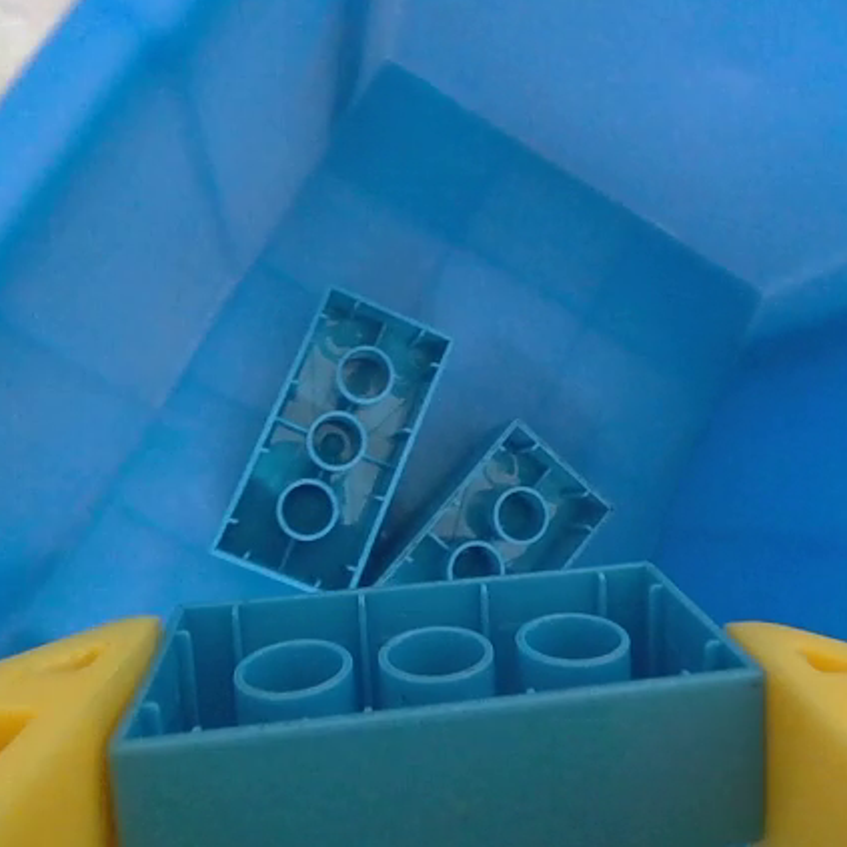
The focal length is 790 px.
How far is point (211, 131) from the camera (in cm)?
12.3
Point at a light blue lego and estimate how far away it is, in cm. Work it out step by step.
Position in the image: (309, 505)
Endpoints: (280, 577), (385, 311)
Apparent size = sqrt((385 - 280)^2 + (577 - 311)^2) = 286 px
True size ≈ 6.2 cm
Depth = focal length * true size / apparent size = 790 * 6.2 / 286 = 17.1 cm
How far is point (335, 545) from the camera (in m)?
0.17
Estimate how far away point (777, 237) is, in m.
0.19
